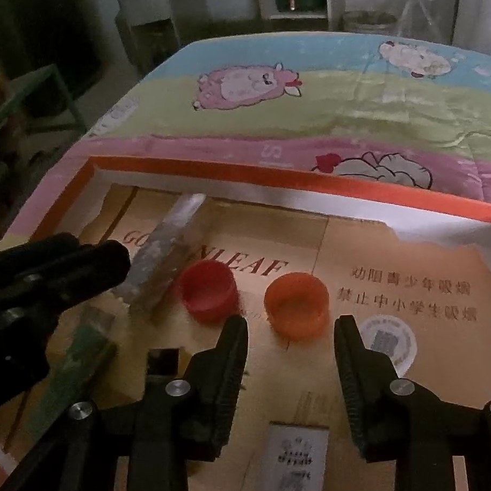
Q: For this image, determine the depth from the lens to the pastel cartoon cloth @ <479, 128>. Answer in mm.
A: 244 mm.
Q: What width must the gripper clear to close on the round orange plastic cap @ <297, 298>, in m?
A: 0.029 m.
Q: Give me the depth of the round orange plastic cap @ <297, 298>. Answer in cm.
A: 15.3 cm.
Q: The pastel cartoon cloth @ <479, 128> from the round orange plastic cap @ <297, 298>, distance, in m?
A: 0.221 m.
